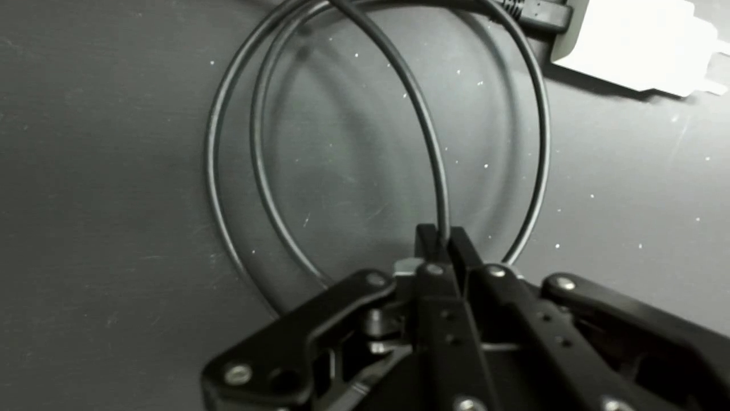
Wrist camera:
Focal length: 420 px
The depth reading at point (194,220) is 0.20 metres.
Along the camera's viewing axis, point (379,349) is 0.12 metres out.
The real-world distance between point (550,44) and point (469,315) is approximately 0.16 metres.
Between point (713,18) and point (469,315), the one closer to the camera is point (469,315).
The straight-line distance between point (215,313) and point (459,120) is 0.15 metres.
